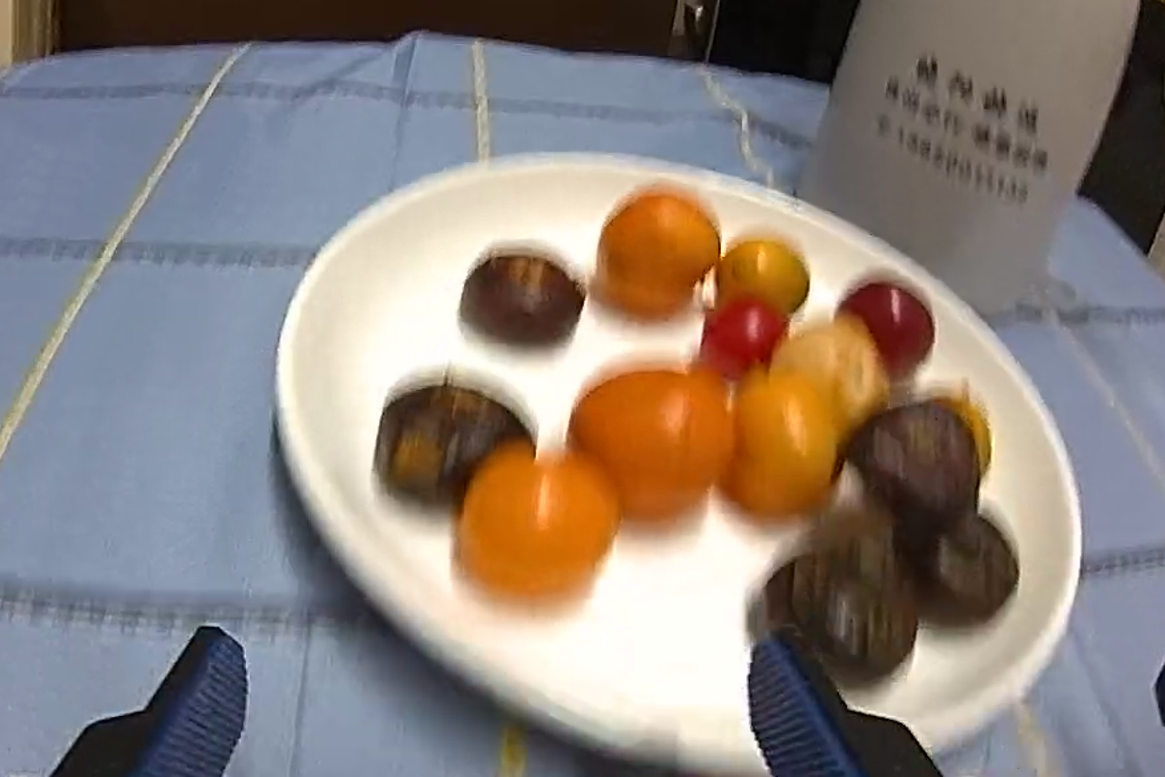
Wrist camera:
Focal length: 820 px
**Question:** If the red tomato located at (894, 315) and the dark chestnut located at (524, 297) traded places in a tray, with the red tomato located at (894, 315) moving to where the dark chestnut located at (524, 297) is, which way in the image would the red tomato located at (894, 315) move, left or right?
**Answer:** Left.

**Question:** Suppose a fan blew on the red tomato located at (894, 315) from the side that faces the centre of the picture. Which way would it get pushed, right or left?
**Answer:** Right.

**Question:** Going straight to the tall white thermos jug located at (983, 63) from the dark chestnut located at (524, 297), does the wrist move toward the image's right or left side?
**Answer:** Right.

